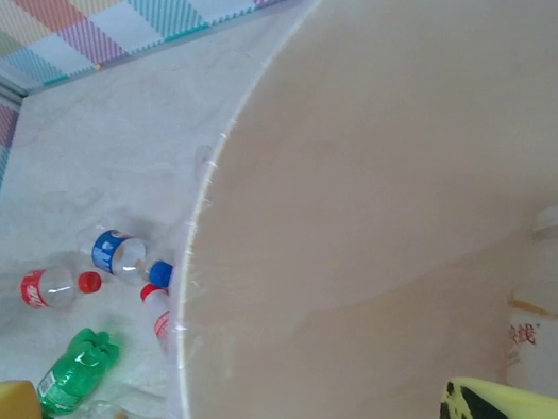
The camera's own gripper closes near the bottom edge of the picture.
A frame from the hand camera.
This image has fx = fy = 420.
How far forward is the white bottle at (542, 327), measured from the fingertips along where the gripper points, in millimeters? Approx. 150 millimeters.
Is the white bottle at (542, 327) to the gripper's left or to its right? Right, that's it.
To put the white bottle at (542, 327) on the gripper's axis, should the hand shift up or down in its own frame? Move the gripper down.
